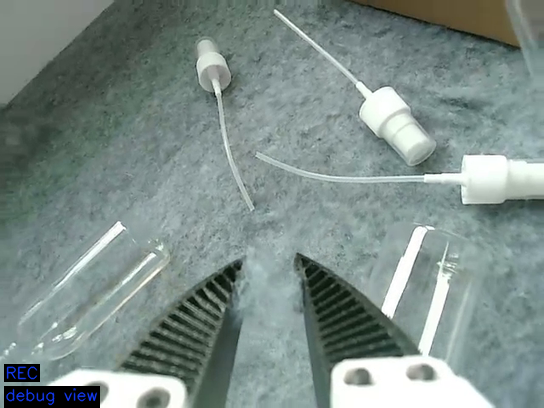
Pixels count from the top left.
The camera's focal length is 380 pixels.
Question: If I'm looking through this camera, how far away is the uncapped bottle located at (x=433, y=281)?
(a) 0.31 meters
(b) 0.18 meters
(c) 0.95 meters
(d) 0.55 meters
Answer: b

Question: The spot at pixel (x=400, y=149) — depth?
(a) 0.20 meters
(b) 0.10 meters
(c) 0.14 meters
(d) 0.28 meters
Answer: a

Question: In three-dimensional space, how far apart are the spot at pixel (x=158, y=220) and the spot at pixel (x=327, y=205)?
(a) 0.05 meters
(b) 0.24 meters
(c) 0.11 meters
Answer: c

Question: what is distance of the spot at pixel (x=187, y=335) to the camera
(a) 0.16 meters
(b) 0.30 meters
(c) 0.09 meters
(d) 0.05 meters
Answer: c

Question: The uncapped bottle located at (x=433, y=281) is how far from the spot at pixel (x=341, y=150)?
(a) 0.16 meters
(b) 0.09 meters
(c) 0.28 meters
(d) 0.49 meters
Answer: b

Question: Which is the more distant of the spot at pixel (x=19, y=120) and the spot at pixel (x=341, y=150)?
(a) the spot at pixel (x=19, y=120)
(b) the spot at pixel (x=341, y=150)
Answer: a

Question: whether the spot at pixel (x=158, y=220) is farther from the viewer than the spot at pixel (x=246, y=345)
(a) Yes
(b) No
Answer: a

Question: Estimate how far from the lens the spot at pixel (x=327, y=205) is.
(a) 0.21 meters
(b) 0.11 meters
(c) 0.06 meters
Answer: a

